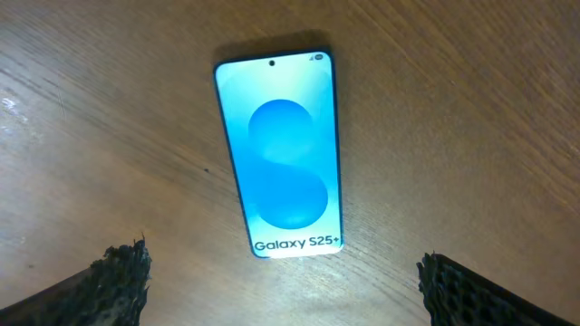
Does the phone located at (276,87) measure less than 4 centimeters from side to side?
No
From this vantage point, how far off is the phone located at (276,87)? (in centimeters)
It's about 18.8 centimeters away.
